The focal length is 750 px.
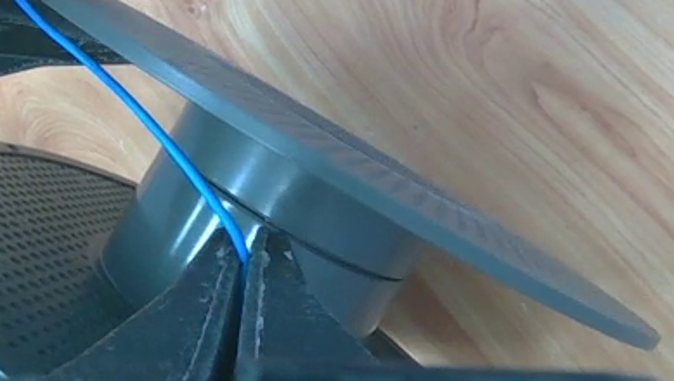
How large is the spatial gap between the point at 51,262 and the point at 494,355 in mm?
178

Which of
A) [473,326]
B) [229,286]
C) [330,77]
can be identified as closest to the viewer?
[229,286]

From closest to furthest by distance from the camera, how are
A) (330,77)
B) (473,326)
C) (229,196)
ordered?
(229,196) < (473,326) < (330,77)

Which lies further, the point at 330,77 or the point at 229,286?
the point at 330,77

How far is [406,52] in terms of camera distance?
0.319 metres

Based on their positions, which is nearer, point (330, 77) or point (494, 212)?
point (494, 212)

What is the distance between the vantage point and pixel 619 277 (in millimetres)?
285

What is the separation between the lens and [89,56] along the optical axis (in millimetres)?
163

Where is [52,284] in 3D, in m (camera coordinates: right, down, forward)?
(-0.070, 0.023, 0.178)

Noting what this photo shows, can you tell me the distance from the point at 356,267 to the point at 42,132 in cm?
24.7

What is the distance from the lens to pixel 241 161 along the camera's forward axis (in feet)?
0.603

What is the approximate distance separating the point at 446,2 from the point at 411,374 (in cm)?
29.7

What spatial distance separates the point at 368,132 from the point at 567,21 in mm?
91

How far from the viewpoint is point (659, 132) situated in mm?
286

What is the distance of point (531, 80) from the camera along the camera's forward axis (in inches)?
11.90

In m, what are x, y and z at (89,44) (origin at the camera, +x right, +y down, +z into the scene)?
(-0.059, -0.035, 0.171)

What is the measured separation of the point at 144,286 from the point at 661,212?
19.2 centimetres

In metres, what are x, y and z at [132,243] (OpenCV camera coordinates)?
(-0.054, 0.014, 0.194)

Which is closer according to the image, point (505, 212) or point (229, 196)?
point (229, 196)

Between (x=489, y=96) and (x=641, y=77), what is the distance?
56 mm

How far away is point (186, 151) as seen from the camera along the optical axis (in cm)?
19.1

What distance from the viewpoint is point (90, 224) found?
0.217m

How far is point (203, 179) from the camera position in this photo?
0.603ft
